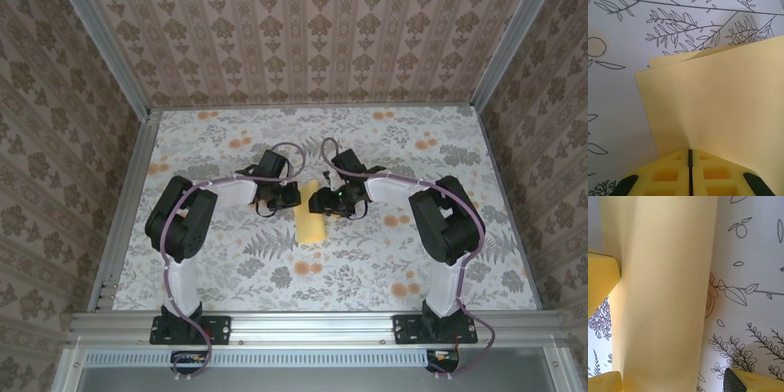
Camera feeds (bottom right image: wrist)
Prompt: how far in front of the tool tip is the paper near (x=666, y=304), along the approach
Response: ~1.2 cm

Prompt: what correction lines the end effector up with the paper near (x=666, y=304)? horizontal and vertical
Response: 0.4 cm left, 3.6 cm up

